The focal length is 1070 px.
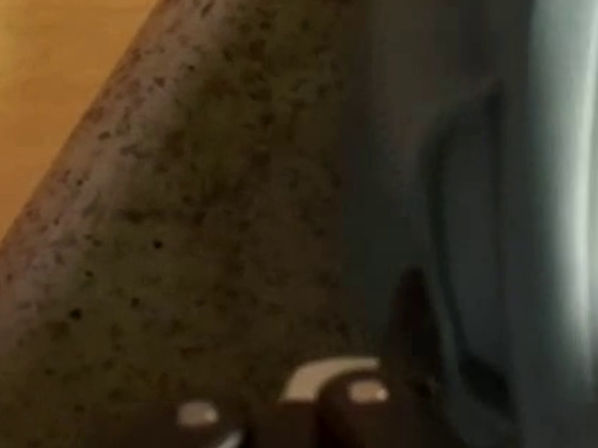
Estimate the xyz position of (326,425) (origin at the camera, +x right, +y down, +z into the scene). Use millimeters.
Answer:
(3, 23, 121)

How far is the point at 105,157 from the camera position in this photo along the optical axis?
0.863 feet

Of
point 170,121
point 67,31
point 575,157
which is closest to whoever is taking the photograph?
point 575,157

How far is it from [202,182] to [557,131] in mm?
154

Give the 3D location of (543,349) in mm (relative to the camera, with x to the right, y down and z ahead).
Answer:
(32, 16, 135)

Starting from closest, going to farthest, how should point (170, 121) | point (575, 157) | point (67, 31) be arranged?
1. point (575, 157)
2. point (170, 121)
3. point (67, 31)

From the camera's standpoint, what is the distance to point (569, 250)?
0.13 metres

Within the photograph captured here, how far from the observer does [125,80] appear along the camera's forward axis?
0.27 m

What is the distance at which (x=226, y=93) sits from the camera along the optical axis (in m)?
0.28

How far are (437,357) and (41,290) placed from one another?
135 mm

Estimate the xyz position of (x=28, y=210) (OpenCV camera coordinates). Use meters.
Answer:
(-0.064, -0.003, 0.266)

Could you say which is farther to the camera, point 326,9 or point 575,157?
point 326,9

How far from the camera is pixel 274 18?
281 mm

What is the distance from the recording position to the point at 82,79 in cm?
40.4

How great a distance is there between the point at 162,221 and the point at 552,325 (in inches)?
5.92

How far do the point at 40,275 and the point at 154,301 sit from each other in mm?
28

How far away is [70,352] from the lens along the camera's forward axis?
0.26 m

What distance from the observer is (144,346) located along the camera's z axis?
26.7 centimetres

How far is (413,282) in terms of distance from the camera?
0.514 feet

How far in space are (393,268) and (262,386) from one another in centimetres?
13.1

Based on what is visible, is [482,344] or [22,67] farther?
[22,67]
